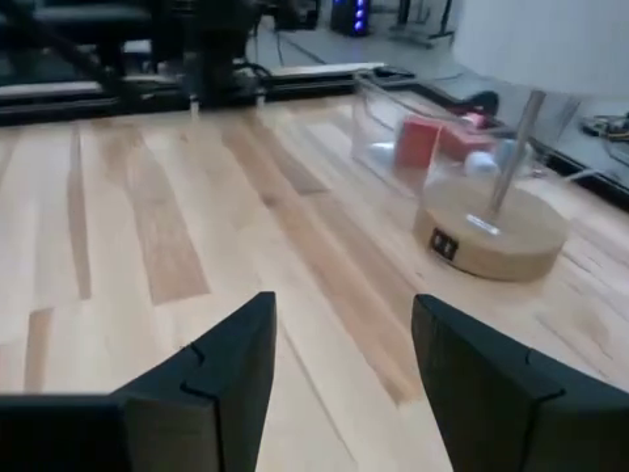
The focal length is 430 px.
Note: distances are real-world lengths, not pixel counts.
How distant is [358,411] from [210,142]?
0.42 meters

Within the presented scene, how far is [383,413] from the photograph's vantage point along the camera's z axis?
280 millimetres

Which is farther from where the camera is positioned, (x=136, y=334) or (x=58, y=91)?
(x=58, y=91)

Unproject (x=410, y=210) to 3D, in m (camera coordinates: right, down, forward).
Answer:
(0.108, -0.029, 0.481)

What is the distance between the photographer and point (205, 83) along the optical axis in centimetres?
65.7

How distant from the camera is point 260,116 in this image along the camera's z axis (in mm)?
665

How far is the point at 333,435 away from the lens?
26.4cm

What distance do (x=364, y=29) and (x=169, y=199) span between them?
4737 millimetres

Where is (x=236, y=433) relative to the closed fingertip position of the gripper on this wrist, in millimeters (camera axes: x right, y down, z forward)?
(-21, 13, -41)

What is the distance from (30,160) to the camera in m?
0.51

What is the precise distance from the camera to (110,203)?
44.5 cm

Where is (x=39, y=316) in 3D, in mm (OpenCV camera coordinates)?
(-209, 61, 317)

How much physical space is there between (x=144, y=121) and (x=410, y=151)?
384mm

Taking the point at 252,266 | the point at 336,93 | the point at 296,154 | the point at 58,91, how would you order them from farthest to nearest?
1. the point at 336,93
2. the point at 58,91
3. the point at 296,154
4. the point at 252,266

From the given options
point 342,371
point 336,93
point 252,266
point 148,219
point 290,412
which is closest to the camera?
point 290,412

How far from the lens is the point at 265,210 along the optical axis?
45.8cm

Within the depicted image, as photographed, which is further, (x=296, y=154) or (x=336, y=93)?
(x=336, y=93)

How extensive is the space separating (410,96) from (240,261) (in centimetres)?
55.3

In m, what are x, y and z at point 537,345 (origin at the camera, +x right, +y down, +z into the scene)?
(0.176, 0.086, 0.337)

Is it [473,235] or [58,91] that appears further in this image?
[58,91]

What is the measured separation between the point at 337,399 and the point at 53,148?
0.48 meters

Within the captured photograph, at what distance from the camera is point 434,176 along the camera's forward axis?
546 mm

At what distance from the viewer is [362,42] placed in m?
4.22

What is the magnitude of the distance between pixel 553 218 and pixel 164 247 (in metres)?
0.38

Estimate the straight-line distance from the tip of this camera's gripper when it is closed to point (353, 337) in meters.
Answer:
0.23

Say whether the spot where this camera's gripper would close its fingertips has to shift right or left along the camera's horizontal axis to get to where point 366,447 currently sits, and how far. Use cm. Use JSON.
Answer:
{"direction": "right", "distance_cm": 2.3}

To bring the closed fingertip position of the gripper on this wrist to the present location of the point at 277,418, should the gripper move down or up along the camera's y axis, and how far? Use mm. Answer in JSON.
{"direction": "down", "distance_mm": 97}
